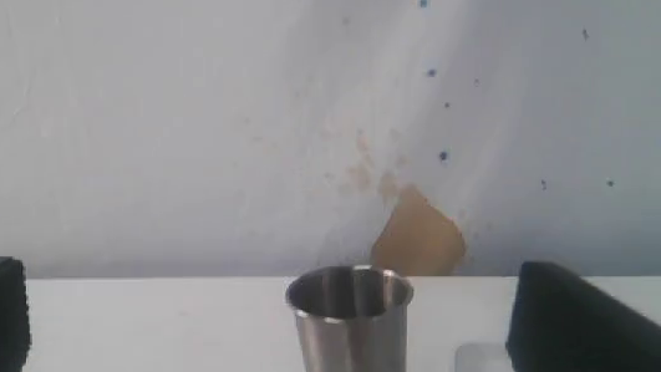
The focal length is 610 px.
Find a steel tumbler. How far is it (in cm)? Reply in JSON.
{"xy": [350, 309], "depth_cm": 45.6}
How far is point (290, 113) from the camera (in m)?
0.756
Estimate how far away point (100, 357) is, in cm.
58.9
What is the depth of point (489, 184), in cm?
73.5
